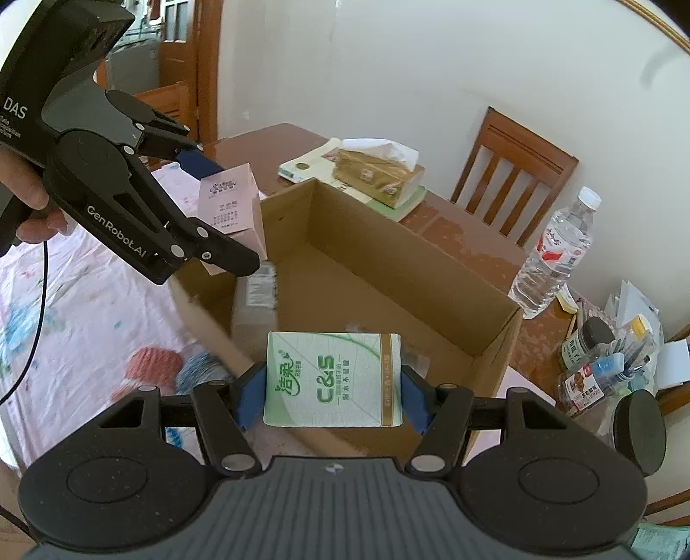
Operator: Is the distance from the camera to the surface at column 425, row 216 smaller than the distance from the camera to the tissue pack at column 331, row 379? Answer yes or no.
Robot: no
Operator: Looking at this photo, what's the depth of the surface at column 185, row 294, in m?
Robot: 0.236 m
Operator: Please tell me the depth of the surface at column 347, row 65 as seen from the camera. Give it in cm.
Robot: 119.7 cm
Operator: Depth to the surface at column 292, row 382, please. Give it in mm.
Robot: 131 mm
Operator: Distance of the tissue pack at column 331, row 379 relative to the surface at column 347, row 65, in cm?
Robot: 152.6 cm
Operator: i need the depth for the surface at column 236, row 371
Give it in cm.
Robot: 25.4 cm
